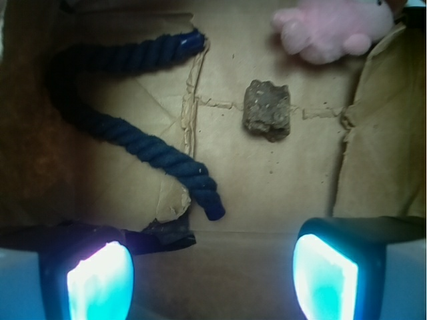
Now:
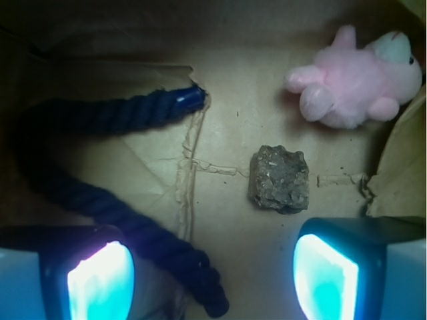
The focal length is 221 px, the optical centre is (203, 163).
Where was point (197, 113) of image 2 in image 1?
[198, 54]
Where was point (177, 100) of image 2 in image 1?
[181, 42]
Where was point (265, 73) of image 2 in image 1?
[257, 19]
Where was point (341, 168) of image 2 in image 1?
[325, 103]
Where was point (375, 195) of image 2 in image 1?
[353, 125]
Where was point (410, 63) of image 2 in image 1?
[378, 4]
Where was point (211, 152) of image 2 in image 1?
[210, 89]
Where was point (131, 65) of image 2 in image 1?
[142, 16]
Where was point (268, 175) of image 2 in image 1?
[256, 101]
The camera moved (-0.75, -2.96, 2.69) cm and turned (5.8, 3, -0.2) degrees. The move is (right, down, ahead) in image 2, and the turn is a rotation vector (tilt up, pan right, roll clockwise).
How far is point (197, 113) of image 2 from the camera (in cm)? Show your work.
In image 1: (198, 54)
Lens distortion: small
Corrected for the turn = (198, 54) rotated by (-5.8, -3, 0.2) degrees = (187, 80)
Parallax in y = 80 - 113 = -33 px
Pixels from centre = 80 - 163 = -83 px
Depth = (focal length * move down - pixels from centre * move ahead) / parallax = (221 * (-2.96) - (-83) * 2.69) / (-33) = (-654.16 - (-223.27)) / (-33) = -430.89 / (-33) = 13.1 cm
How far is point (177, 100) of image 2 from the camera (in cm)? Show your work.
In image 1: (181, 42)
Lens distortion: small
Corrected for the turn = (181, 42) rotated by (-5.8, -3, 0.2) degrees = (171, 69)
Parallax in y = 69 - 100 = -31 px
Pixels from centre = 69 - 163 = -94 px
Depth = (focal length * move down - pixels from centre * move ahead) / parallax = (221 * (-2.96) - (-94) * 2.69) / (-31) = (-654.16 - (-252.86)) / (-31) = -401.3 / (-31) = 12.9 cm
